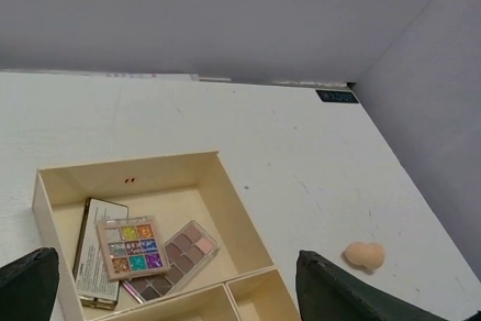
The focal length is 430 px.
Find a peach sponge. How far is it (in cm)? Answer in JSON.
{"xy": [364, 256], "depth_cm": 61.8}
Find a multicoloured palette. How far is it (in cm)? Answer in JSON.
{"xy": [133, 246], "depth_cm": 48.7}
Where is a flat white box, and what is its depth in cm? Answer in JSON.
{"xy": [96, 263], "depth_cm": 46.6}
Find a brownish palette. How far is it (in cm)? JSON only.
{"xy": [186, 253], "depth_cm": 52.4}
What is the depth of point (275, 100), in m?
0.786
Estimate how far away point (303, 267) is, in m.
0.137
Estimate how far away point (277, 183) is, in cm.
66.9
